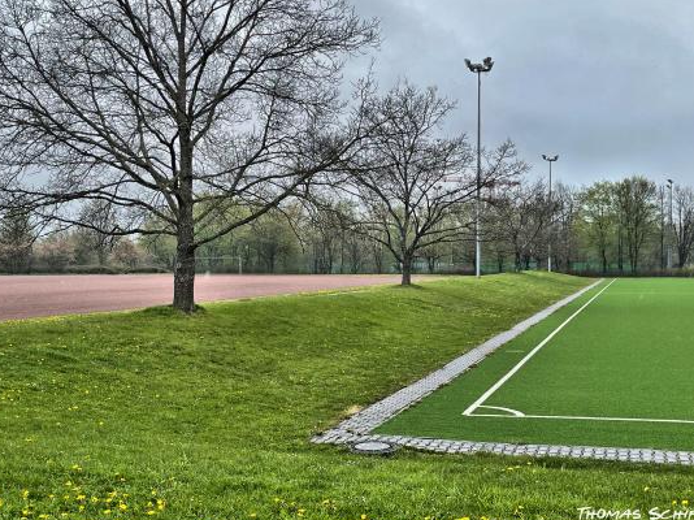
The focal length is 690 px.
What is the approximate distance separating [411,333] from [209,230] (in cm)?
1021

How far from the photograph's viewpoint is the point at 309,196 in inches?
702

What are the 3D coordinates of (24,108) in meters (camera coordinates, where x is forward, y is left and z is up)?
(16.03, 7.43, 3.48)

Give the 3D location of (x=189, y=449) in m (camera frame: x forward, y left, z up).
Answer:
(7.84, 1.79, -2.15)

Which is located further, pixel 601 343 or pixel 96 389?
pixel 601 343

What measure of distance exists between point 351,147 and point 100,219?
6641 millimetres

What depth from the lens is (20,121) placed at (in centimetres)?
1574

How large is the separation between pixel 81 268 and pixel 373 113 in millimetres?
68535

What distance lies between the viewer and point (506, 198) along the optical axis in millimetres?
40339

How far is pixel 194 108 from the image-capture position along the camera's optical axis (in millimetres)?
18854

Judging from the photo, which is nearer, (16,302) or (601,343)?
(601,343)

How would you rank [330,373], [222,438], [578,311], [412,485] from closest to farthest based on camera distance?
[412,485], [222,438], [330,373], [578,311]

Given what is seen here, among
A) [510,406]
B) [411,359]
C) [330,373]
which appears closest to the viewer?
[510,406]

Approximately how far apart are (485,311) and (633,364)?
51.2ft

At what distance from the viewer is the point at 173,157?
738 inches

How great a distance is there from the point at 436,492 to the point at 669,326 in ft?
65.9

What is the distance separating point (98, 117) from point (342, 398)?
1031 cm

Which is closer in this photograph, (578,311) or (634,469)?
(634,469)

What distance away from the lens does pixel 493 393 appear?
1217 cm

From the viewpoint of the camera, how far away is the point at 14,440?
775cm

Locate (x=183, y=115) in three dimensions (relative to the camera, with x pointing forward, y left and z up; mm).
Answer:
(17615, 4134, 3674)

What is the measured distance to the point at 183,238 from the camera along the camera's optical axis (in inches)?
708

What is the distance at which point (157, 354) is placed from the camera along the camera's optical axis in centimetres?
1392
